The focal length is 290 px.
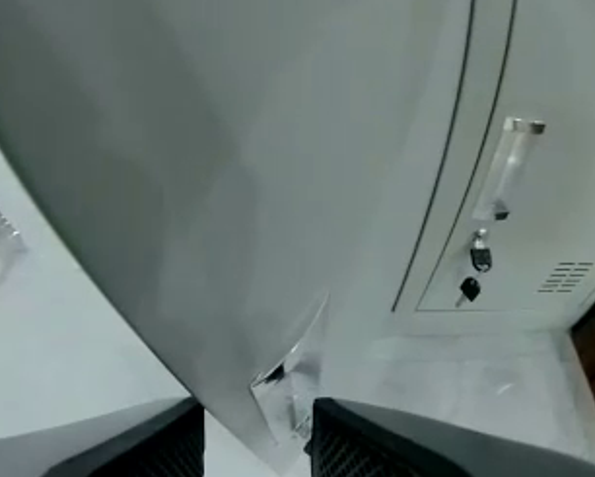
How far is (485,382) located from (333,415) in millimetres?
379

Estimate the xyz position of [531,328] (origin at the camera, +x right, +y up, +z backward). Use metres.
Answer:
(0.365, -0.131, -0.388)

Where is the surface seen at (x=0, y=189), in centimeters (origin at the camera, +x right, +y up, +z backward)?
(-56.0, 10.3, -39.9)

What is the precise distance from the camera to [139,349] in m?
0.435

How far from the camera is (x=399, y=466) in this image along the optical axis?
5.6 centimetres

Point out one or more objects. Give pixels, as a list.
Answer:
- small latch plate (282, 396)

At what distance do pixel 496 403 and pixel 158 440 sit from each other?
16.87 inches

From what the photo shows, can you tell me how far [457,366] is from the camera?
14.27 inches

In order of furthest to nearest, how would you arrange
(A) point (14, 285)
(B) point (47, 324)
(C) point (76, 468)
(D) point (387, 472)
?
(A) point (14, 285)
(B) point (47, 324)
(D) point (387, 472)
(C) point (76, 468)

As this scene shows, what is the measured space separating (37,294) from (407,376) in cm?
76.5

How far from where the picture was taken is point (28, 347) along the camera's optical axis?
1.415ft

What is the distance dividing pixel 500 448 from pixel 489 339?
417 mm

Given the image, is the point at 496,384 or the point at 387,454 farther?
the point at 496,384

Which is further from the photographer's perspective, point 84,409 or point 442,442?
point 84,409

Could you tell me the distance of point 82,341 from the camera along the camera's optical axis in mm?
443

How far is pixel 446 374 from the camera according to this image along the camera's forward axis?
0.357 meters

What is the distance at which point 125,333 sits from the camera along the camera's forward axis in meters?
0.456

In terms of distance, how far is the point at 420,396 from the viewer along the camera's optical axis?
1.116 feet
